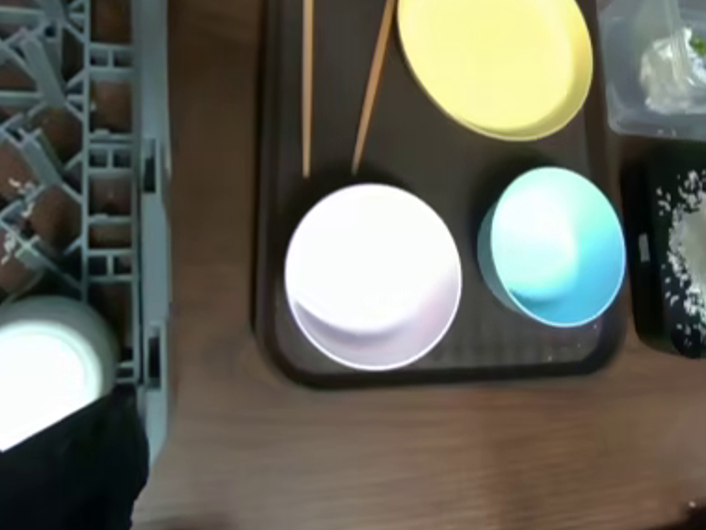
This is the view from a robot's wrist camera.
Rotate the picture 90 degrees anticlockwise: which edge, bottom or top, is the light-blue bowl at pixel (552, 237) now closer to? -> top
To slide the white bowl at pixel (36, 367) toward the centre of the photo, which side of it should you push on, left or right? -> left
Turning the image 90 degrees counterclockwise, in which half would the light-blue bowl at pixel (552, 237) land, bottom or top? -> top
